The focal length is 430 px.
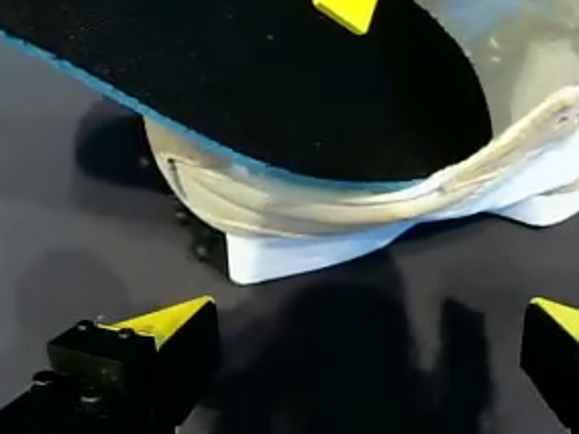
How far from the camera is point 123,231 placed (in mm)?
216

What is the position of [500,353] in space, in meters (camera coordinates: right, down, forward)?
(0.096, 0.069, 0.181)

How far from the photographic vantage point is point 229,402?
0.189m

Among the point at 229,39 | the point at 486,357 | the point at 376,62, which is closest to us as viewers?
the point at 229,39

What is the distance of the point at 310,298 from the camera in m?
0.199

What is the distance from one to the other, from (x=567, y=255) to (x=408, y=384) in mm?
104

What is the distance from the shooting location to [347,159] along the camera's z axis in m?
0.108

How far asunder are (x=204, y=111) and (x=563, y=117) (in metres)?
0.100

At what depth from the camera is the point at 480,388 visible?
0.178 meters

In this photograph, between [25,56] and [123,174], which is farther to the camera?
[25,56]

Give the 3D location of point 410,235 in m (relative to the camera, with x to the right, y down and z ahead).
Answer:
(0.057, 0.010, 0.201)

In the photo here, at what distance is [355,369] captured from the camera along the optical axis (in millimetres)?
188

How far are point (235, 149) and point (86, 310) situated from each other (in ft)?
0.536

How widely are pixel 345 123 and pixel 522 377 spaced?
0.513 ft

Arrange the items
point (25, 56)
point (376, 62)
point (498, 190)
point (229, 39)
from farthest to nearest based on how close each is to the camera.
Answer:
point (25, 56) → point (498, 190) → point (376, 62) → point (229, 39)

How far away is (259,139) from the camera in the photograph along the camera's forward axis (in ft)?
0.312

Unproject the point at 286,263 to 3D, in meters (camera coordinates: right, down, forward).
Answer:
(-0.002, 0.020, 0.187)

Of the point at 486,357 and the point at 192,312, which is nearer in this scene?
the point at 192,312

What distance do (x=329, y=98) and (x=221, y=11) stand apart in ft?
0.117

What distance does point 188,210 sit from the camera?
0.705 feet

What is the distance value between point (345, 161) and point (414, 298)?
109mm

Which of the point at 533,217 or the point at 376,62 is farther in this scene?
the point at 533,217

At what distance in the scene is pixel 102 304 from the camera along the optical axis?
20.7 centimetres
